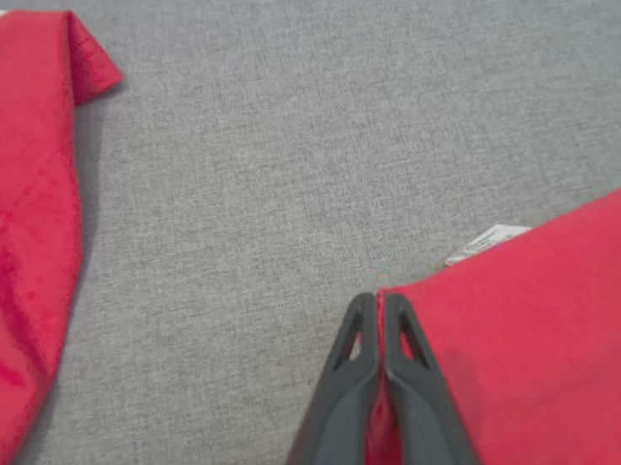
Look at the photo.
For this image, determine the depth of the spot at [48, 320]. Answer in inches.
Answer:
6.0 inches
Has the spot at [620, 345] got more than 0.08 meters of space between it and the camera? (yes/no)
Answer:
yes
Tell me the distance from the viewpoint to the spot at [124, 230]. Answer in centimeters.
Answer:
16.7 centimeters
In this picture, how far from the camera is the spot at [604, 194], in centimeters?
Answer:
14.0 centimeters
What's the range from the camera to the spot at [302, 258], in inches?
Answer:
5.9 inches
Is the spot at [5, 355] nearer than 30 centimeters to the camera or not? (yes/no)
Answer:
yes
